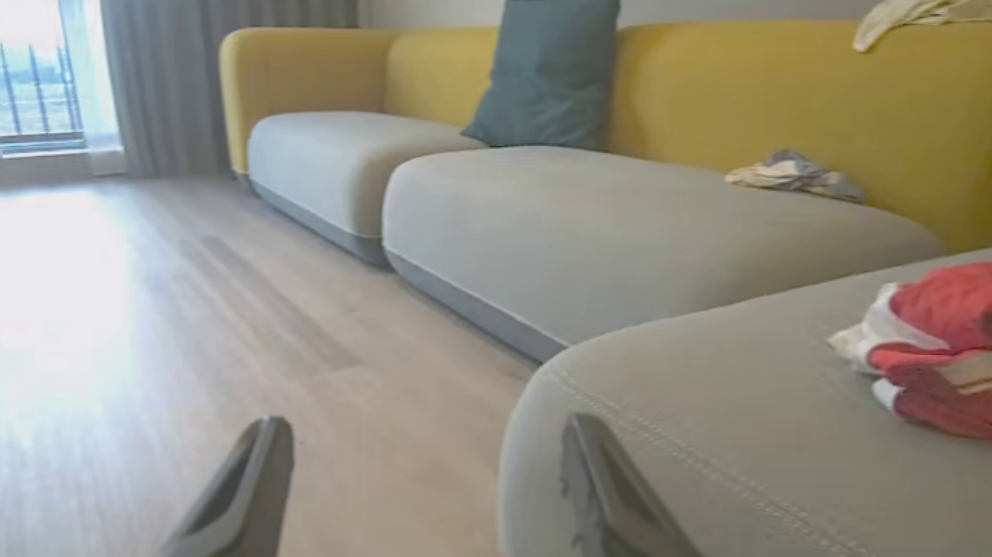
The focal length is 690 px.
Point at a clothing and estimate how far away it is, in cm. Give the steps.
Position in the image: (991, 351)
Endpoints: (983, 263), (983, 437)
Size in pixels = 437 - 263 = 174 px
Real size: about 11.8 cm
Depth = focal length * real size / size in pixels = 690 * 11.8 / 174 = 46.8 cm
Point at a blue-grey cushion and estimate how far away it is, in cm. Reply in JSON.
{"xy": [542, 110], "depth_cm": 182.1}
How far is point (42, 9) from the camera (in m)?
2.942
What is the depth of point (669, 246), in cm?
103.8
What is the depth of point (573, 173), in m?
1.419
